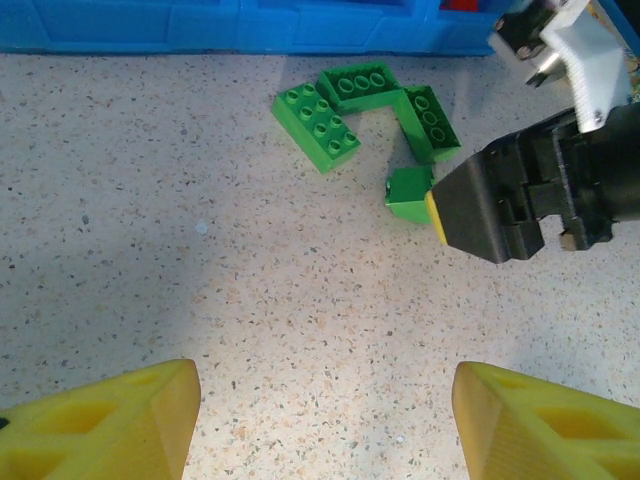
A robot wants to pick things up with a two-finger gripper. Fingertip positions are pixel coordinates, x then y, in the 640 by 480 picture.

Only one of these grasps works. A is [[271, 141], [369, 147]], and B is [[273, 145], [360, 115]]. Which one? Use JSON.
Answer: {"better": "A", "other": "blocked"}

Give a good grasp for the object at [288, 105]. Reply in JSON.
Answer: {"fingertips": [[259, 103], [358, 168]]}

